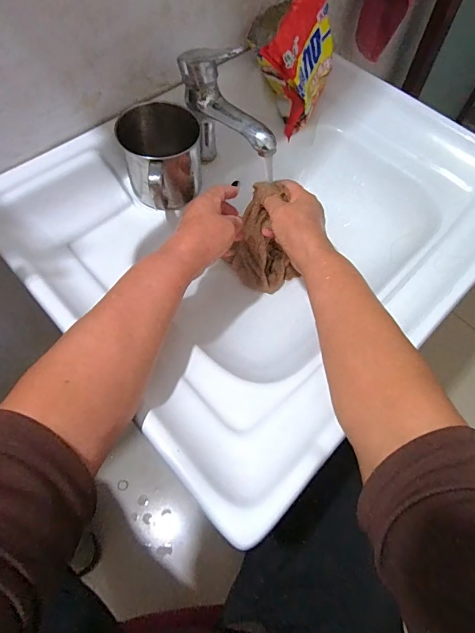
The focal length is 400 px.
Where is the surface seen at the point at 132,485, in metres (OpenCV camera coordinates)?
(-0.259, 0.411, 1.059)

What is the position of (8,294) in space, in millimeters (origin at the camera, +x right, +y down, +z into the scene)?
(-338, -36, 605)

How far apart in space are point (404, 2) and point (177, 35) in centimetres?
43.9

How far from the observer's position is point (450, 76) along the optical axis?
1250mm

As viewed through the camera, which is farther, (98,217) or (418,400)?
(98,217)

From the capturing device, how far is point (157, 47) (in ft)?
1.61

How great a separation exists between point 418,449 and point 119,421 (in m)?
0.24

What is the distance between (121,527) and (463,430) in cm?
93.8

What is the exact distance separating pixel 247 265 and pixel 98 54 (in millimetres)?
330

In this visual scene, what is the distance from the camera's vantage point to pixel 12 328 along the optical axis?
0.65m

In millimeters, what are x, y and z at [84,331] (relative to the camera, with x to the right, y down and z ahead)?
(-130, 11, 352)

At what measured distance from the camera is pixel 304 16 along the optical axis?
0.49 meters

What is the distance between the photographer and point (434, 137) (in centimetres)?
60.5

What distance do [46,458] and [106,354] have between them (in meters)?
0.09

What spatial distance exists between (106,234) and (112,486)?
75.6cm

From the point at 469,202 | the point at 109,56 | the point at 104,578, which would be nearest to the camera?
the point at 109,56

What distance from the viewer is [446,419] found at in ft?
1.01

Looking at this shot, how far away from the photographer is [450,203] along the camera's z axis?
554 millimetres

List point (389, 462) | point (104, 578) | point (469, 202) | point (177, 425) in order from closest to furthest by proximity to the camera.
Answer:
point (389, 462), point (177, 425), point (469, 202), point (104, 578)

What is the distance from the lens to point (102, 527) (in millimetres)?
1014

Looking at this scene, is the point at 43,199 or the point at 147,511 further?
the point at 147,511

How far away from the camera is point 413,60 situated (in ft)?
2.95

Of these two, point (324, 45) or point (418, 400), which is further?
point (324, 45)
